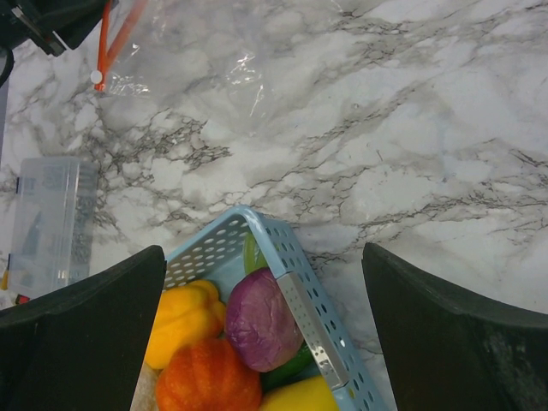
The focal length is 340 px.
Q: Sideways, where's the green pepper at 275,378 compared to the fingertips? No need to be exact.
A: Around 5 mm right.
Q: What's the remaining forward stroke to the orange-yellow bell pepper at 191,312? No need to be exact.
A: Approximately 45 mm.
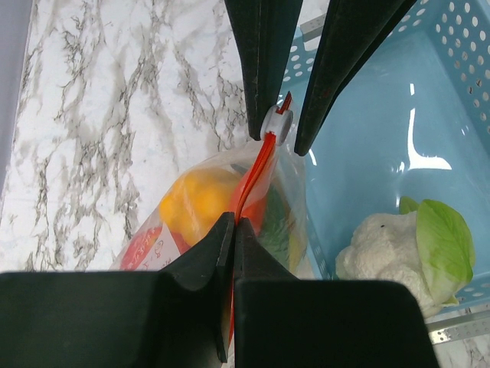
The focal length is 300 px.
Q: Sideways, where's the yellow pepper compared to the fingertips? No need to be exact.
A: Around 31 mm left.
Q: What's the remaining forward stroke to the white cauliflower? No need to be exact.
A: Approximately 27 mm.
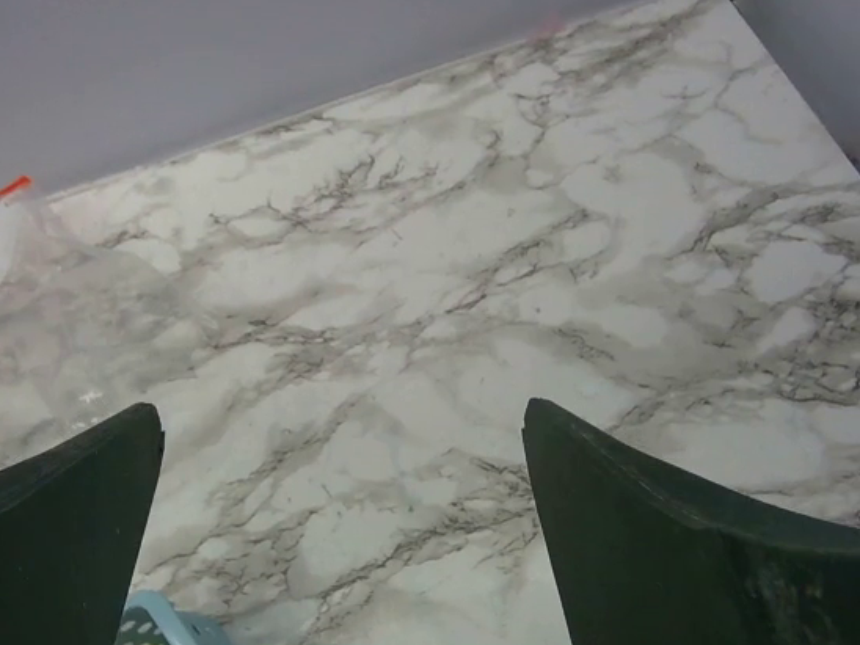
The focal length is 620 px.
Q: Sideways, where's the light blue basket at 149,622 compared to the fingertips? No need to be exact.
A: Around 112 mm left.
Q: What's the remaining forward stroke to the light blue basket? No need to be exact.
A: Approximately 16 mm.
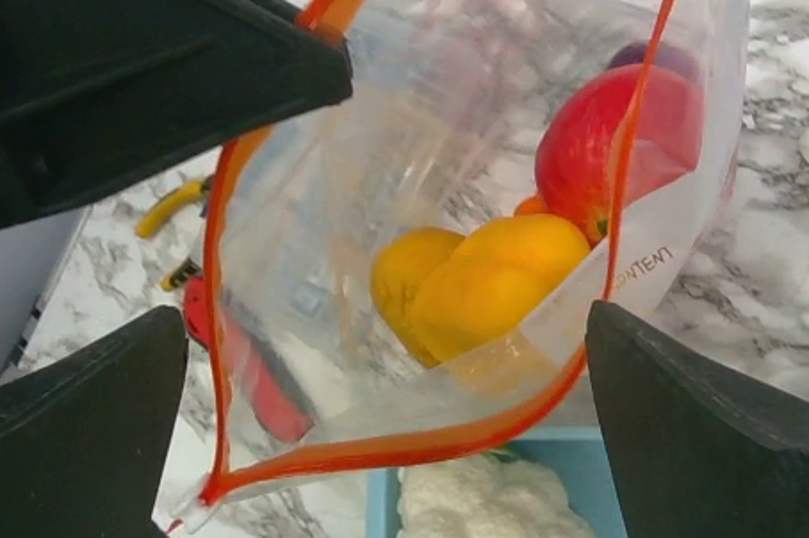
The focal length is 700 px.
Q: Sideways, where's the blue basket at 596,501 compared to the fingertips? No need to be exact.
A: Around 100 mm right.
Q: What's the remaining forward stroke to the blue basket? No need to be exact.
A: Approximately 40 mm.
